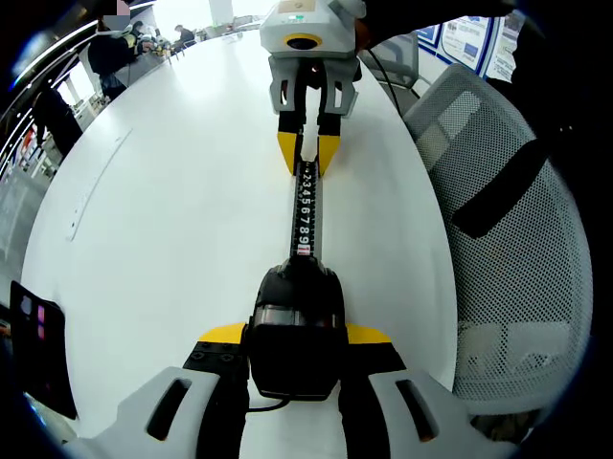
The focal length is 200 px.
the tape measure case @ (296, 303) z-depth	0.078 meters.
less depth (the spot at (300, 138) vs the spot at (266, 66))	The spot at (300, 138).
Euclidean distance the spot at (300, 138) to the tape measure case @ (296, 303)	0.174 meters.
